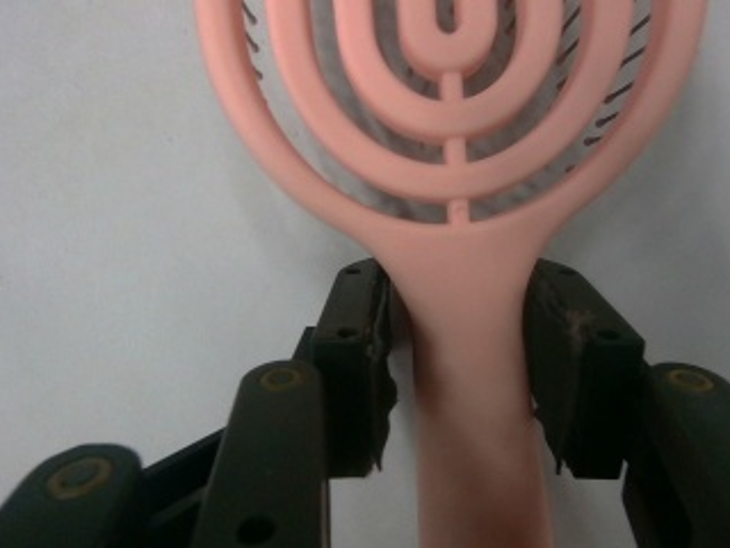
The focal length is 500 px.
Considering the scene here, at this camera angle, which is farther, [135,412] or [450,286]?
[135,412]

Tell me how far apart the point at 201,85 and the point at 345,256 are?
48mm

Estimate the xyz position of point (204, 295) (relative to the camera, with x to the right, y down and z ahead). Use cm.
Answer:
(-3.6, 0.5, 11.4)

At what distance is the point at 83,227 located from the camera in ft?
0.38

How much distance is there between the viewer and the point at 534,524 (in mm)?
79

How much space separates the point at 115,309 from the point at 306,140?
5.8cm

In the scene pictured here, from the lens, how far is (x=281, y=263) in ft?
0.36

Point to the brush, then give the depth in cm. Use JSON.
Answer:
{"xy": [459, 149], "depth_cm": 6.9}

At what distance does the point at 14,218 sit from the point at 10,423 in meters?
0.05

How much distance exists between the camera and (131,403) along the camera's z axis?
0.12 metres

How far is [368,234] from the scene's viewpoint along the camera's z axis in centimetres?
7.4

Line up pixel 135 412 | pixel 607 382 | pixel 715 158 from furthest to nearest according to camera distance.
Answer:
pixel 135 412 → pixel 715 158 → pixel 607 382

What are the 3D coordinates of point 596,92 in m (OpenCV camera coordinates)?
(0.032, -0.025, 0.065)

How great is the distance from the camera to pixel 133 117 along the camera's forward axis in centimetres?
11.2

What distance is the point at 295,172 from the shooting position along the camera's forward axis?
7.1 centimetres

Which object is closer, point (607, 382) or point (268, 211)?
point (607, 382)

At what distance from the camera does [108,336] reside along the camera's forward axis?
0.386 ft

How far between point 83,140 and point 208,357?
0.180 feet
